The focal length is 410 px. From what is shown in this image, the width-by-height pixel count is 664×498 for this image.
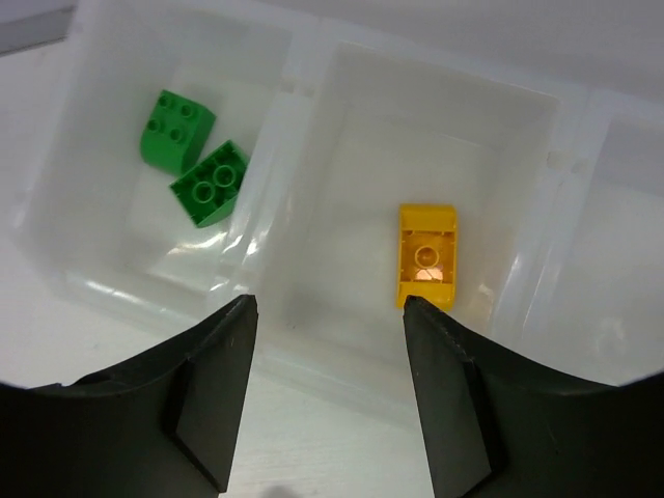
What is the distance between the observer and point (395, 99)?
0.720 ft

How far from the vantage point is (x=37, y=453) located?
4.6 centimetres

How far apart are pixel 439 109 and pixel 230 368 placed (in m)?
0.17

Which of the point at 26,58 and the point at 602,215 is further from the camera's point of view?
the point at 26,58

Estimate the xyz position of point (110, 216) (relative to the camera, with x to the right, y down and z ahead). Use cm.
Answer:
(-13.7, -2.0, 25.6)

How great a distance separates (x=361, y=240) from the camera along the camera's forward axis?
9.97 inches

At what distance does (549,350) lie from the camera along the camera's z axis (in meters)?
0.24

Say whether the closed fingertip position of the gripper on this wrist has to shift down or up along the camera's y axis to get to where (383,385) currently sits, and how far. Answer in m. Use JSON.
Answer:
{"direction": "down", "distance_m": 0.051}

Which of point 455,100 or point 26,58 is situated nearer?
point 455,100

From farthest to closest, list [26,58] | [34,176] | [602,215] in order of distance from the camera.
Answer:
1. [26,58]
2. [602,215]
3. [34,176]

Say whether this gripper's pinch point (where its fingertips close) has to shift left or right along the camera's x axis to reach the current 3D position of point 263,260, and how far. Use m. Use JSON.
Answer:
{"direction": "left", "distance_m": 0.029}

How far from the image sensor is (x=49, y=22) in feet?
0.96

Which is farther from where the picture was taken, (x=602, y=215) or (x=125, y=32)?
(x=602, y=215)

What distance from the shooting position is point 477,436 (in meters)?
0.07

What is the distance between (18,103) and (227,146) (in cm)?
16.9

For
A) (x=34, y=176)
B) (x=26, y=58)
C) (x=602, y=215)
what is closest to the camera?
(x=34, y=176)

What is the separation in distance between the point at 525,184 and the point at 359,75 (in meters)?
0.10

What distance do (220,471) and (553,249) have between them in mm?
149

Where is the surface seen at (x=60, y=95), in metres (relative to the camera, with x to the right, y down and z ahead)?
(-0.132, -0.075, 0.199)

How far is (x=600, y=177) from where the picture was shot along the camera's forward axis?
237 mm

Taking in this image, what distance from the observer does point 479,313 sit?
0.18 m

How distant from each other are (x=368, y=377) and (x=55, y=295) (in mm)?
219

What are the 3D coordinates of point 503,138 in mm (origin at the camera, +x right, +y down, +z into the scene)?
(96, -60, 222)

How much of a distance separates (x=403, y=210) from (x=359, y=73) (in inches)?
3.06

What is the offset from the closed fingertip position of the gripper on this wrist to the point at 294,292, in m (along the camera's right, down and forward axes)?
(-0.021, 0.007, 0.107)

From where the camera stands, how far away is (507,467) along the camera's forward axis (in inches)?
2.50

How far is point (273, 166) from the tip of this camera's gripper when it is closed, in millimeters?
72
